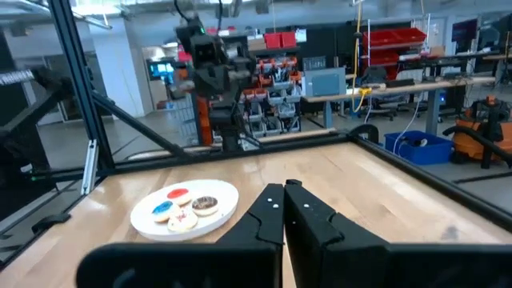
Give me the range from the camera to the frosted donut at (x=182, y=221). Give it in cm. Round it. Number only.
43

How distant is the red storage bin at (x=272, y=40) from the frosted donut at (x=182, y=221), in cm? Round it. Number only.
187

